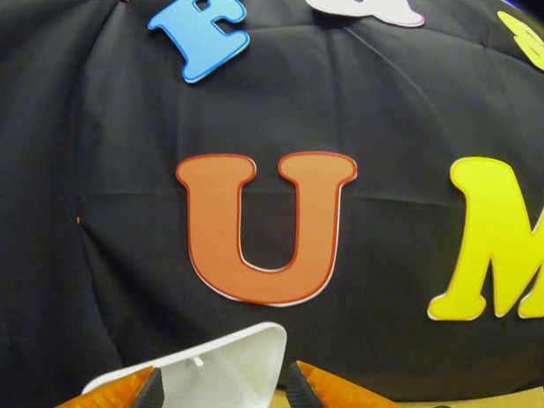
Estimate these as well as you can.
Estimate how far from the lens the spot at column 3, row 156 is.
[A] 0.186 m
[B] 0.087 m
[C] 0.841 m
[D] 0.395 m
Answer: D
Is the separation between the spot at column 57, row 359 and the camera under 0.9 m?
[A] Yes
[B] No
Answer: A
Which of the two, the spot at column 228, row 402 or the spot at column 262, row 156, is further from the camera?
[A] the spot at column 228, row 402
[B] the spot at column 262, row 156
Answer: B
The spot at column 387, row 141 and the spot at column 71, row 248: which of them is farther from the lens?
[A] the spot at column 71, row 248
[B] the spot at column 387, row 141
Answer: A
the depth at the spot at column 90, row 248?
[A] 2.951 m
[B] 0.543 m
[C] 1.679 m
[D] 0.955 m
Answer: B
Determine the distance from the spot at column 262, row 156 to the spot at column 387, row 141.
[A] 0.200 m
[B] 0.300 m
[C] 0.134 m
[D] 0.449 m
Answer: A
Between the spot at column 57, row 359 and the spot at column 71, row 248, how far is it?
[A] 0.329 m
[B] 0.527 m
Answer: A
